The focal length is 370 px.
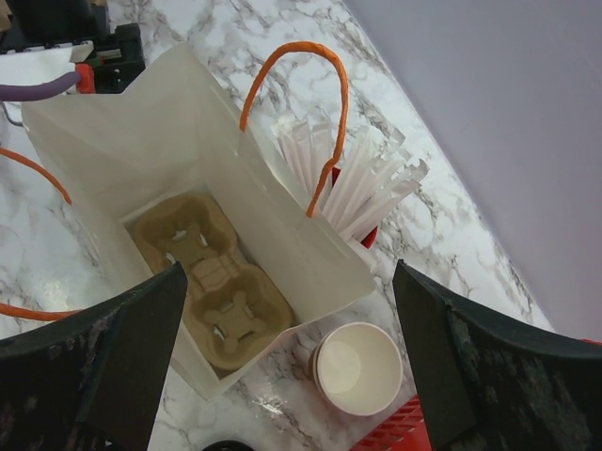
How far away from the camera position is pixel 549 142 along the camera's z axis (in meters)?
0.456

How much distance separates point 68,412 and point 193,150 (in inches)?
12.67

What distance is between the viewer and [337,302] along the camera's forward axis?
0.938 feet

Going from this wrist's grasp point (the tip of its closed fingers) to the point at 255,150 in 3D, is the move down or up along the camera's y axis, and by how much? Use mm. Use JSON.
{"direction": "up", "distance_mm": 72}

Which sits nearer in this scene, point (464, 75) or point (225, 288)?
point (225, 288)

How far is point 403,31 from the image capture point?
0.601 meters

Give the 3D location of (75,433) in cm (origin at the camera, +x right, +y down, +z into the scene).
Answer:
(-4.9, 4.4, 7.8)

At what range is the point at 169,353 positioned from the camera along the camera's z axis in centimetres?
13.2

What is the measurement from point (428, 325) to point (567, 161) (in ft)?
1.486

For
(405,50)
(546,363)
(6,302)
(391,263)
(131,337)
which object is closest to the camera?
(546,363)

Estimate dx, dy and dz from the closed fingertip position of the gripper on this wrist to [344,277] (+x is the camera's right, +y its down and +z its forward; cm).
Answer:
(3.4, 1.4, 10.2)

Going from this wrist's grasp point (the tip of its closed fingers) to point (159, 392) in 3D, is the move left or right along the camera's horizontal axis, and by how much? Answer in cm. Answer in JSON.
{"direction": "left", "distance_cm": 4.2}

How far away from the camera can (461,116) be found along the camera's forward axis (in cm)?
56.3

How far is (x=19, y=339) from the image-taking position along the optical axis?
8.1cm

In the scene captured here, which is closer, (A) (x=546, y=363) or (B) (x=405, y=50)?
(A) (x=546, y=363)

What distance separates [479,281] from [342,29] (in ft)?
1.610

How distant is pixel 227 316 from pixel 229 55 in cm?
41.2

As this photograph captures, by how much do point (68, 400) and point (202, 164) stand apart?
1.140ft

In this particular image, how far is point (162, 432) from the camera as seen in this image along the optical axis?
1.309 feet

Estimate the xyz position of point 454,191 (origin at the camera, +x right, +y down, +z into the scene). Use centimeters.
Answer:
(24.2, -5.8, 59.0)

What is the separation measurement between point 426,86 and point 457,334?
596 mm

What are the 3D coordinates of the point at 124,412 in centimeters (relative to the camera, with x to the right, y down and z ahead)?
(-4.9, 5.0, 9.9)

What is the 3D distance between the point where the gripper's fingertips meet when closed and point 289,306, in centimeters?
28.3

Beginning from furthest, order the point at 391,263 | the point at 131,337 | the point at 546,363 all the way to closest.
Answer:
the point at 391,263 → the point at 131,337 → the point at 546,363

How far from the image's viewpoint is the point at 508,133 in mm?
502

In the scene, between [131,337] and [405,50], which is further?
[405,50]

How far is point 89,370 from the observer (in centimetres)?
8.3
